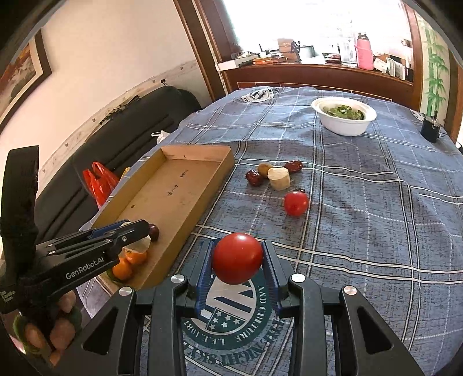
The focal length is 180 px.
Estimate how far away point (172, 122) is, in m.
1.157
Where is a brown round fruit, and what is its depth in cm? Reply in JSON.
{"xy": [254, 178], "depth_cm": 27.3}
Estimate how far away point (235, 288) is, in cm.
18.3
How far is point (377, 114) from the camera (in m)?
0.343
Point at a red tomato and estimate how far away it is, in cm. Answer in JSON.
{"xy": [237, 256], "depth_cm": 10.2}
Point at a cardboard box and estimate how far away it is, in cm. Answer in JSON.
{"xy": [171, 191], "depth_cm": 32.5}
